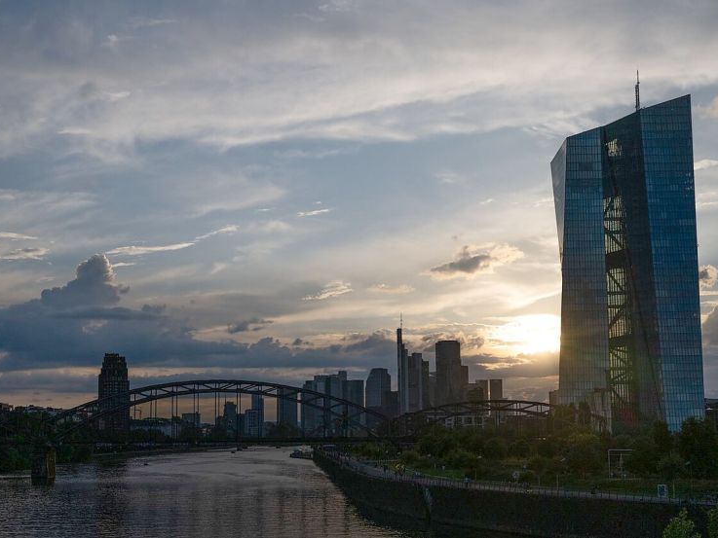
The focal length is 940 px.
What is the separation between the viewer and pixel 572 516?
230 feet

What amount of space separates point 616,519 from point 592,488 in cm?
733

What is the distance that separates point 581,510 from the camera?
69633mm

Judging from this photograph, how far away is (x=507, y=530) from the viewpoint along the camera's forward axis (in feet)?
253

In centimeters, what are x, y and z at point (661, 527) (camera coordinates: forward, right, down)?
(6233, 1991, 1711)

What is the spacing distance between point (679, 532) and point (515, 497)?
4129 cm

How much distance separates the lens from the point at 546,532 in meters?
72.0

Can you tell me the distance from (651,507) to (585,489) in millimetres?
15986

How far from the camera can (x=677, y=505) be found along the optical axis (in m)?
62.5

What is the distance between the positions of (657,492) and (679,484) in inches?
264

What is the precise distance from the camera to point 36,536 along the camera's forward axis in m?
79.0

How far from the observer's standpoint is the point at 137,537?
258 feet

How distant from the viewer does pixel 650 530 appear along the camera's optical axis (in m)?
62.9

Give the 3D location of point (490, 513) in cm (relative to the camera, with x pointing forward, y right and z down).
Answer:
(7980, 1116, 2077)

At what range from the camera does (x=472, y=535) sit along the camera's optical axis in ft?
254

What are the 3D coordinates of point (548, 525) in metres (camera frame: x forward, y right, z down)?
(72.08, 14.53, 19.70)
